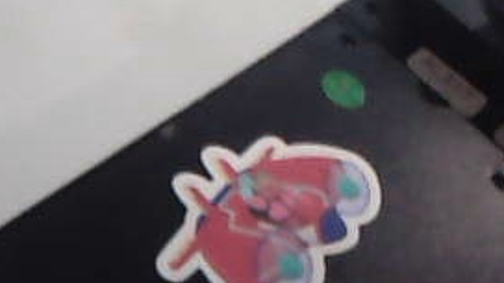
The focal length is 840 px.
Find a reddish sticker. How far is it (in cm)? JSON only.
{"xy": [278, 206], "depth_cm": 16.0}
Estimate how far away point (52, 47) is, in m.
0.198
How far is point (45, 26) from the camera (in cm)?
20.0
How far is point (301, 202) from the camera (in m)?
0.163
